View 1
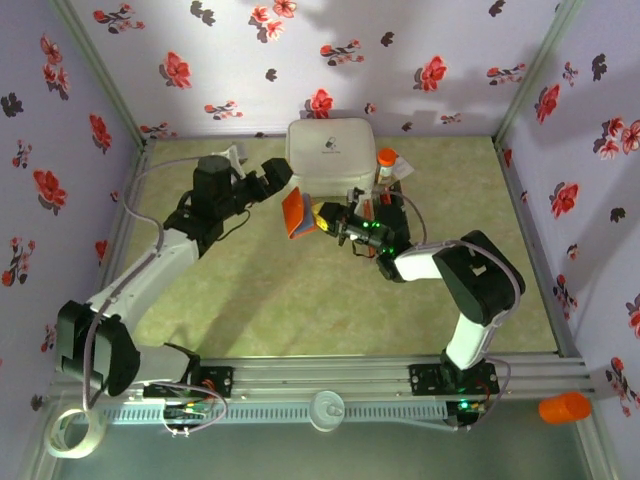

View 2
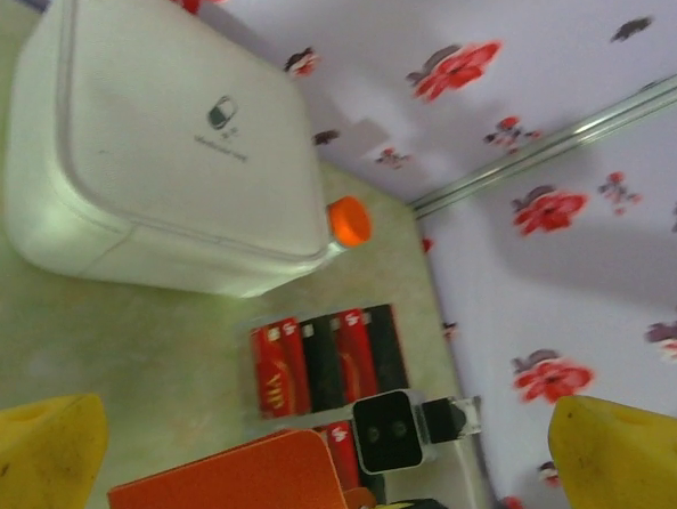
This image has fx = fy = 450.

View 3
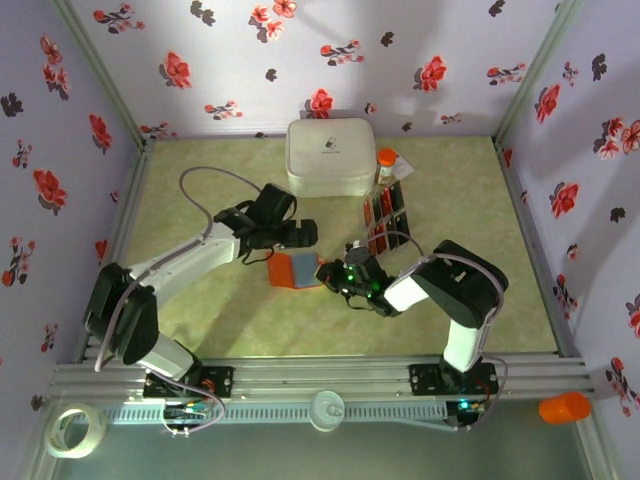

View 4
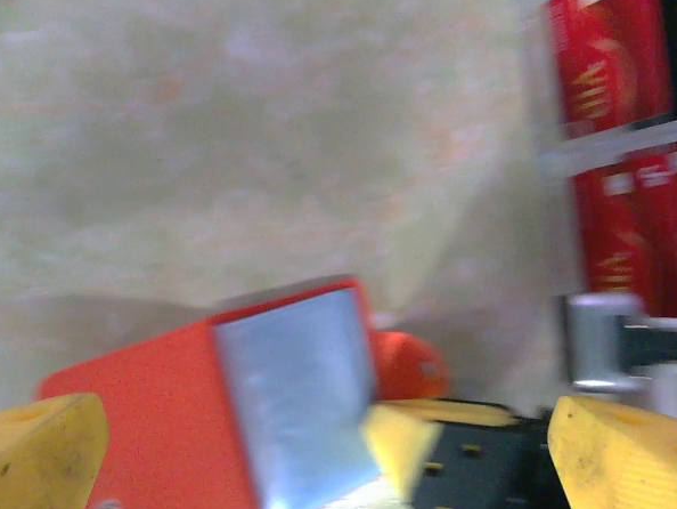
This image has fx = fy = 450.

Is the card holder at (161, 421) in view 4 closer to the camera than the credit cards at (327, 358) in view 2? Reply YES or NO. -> YES
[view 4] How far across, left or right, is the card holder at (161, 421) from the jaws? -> 6.7cm left
